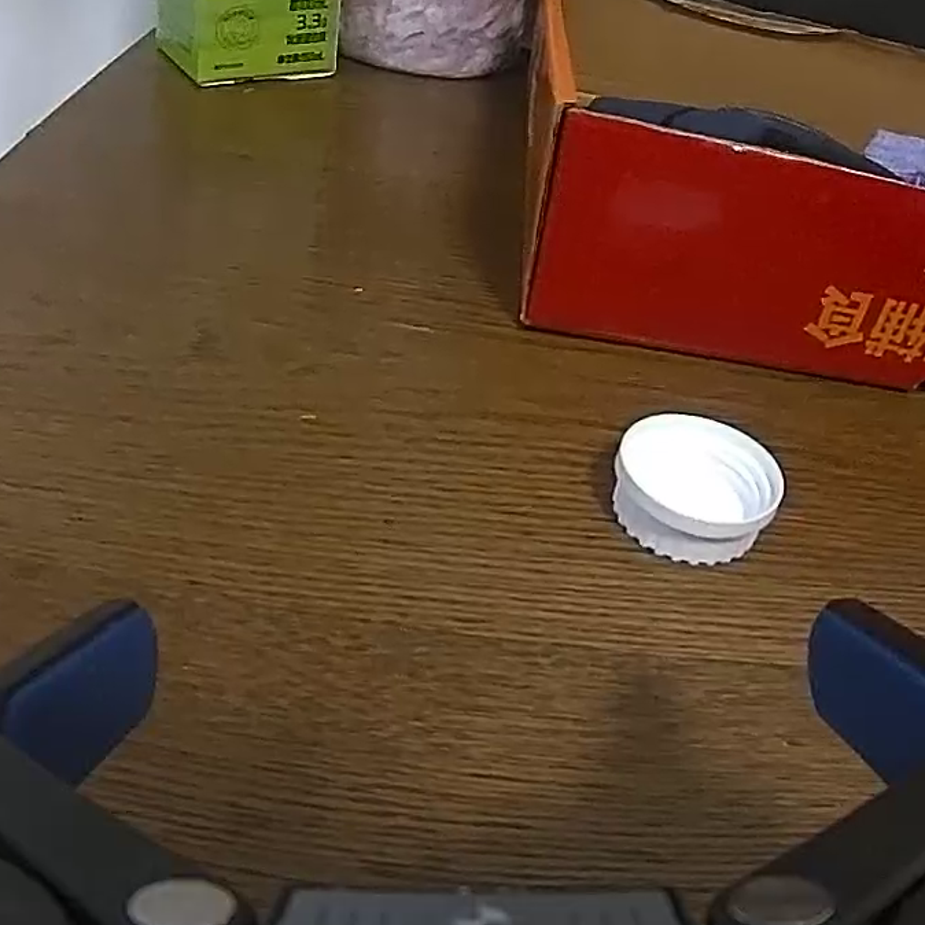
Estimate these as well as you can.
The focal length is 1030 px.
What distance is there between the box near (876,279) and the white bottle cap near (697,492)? 0.10 m
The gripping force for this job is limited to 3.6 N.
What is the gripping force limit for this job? The gripping force limit is 3.6 N.
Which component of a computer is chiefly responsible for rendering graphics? The graphics processing unit (GPU)
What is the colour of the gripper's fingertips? Dark blue
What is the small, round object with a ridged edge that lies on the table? A bottle cap
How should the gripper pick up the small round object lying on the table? Grip it gently by its opposite sides
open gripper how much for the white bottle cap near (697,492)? 0.04 m
